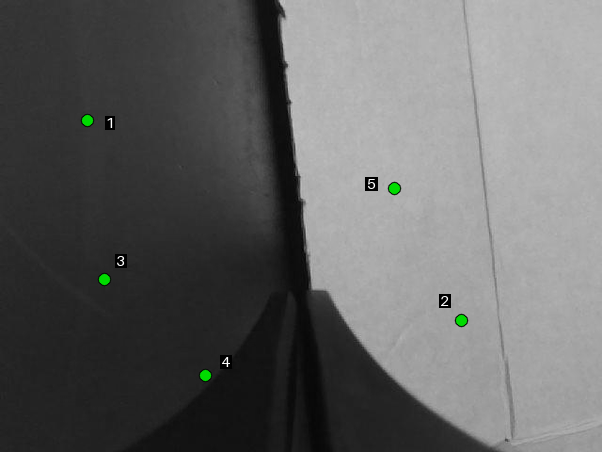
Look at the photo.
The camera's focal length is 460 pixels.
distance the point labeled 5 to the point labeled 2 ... 7 cm
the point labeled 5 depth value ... 22 cm
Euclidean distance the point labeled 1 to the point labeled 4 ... 12 cm
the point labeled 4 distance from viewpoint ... 20 cm
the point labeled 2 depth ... 22 cm
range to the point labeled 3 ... 20 cm
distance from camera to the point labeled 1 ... 20 cm
